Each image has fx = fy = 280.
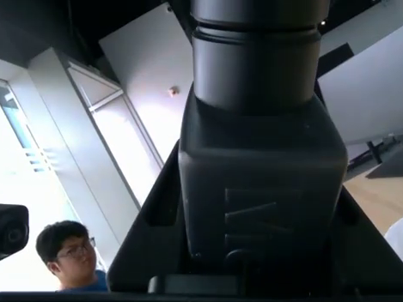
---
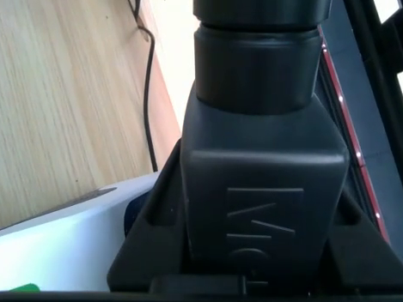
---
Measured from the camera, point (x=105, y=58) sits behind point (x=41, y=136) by 111 millimeters.
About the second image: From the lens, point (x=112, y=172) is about 203 millimeters away.
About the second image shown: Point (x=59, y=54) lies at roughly 189 millimeters from the camera.
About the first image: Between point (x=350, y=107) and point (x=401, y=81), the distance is 241 millimeters.
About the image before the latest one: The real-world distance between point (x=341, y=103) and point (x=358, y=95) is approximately 97 millimeters.
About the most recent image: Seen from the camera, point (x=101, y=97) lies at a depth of 224 millimeters.
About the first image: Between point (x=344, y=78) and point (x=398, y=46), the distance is 239 millimeters.
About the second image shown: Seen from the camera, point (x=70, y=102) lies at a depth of 181 millimeters.
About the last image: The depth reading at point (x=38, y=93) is 155 millimeters.
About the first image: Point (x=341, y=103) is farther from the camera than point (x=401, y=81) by 276 millimeters.
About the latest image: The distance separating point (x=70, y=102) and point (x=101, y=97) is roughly 44 millimeters.
